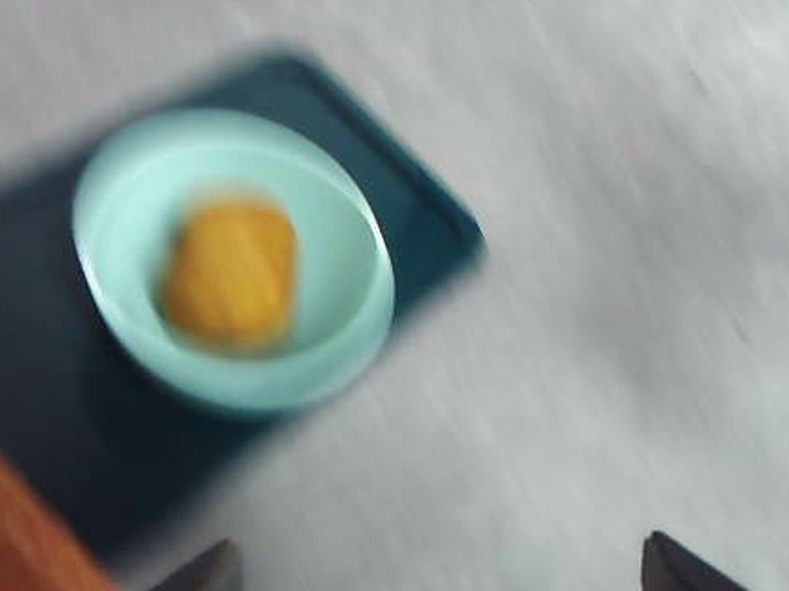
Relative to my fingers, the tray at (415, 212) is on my left.
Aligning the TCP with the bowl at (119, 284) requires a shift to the left.
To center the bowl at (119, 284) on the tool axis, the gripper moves 135 mm to the left and 22 mm down.
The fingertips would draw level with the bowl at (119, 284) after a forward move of 231 mm.
